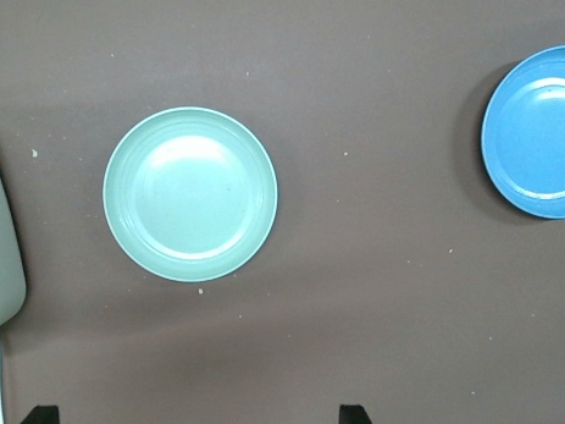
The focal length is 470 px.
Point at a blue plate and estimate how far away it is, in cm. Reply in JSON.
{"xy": [550, 115], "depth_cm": 55.8}
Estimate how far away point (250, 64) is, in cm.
54.6
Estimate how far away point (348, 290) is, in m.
0.588
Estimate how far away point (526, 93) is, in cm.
55.3
